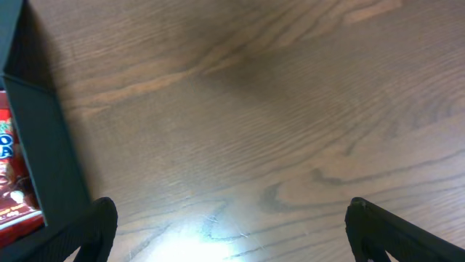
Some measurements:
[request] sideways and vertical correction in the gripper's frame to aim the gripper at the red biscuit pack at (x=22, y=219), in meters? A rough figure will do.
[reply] Left by 0.22 meters / down by 0.11 meters.
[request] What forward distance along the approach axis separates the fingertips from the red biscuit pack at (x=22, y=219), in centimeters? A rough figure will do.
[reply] Roughly 11 centimeters.
